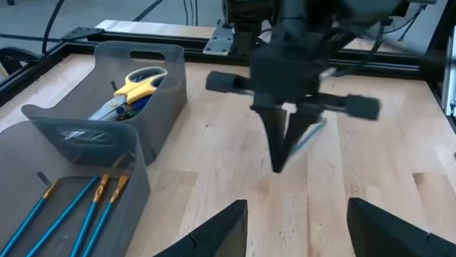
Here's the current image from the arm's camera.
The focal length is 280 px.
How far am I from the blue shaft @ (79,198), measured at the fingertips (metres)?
About 0.317 m.
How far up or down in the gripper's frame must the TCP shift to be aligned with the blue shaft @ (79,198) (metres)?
0.098 m down.
